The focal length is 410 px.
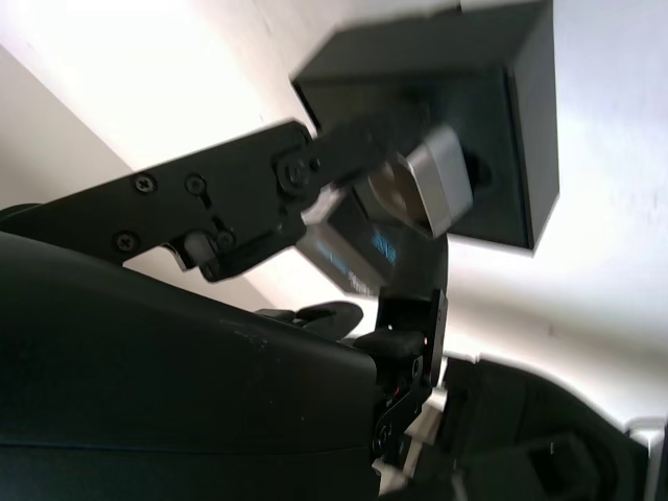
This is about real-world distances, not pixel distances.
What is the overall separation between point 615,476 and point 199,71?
0.33 m

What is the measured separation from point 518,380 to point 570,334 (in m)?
0.09

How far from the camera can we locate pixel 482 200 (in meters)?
0.16

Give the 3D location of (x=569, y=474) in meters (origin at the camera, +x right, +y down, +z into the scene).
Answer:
(0.103, 0.102, 0.185)

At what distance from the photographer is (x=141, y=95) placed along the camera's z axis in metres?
0.37

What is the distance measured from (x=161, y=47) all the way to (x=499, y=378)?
305mm

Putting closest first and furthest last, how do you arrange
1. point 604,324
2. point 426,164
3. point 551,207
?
point 426,164 → point 551,207 → point 604,324

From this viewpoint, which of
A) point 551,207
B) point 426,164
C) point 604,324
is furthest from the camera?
point 604,324

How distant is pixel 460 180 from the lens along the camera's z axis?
0.456ft

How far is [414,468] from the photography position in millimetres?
240

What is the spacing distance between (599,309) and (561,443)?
90 millimetres

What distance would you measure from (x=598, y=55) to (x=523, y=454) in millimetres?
166

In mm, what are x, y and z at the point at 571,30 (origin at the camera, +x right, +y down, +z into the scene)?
(72, -69, 128)

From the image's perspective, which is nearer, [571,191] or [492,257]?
[571,191]

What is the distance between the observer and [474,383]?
0.24 m

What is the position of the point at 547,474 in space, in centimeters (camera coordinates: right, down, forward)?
(9.4, 10.3, 18.7)

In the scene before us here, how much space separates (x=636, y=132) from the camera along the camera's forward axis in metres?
0.14

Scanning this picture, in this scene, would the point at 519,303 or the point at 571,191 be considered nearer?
the point at 571,191

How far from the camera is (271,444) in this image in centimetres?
7.0

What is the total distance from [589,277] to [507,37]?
0.16 meters

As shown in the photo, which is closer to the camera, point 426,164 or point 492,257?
point 426,164

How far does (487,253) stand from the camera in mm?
259

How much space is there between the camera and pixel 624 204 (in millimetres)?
170
